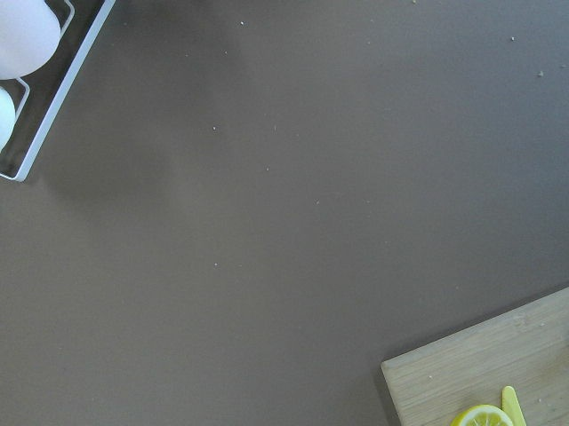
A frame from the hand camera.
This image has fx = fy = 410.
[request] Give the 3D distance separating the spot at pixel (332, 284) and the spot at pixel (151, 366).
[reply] About 190 millimeters.
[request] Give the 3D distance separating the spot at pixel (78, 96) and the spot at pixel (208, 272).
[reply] About 211 millimeters.
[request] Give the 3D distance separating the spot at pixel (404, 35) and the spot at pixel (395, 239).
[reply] About 211 millimeters.
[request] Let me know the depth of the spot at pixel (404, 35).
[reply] About 428 millimeters.
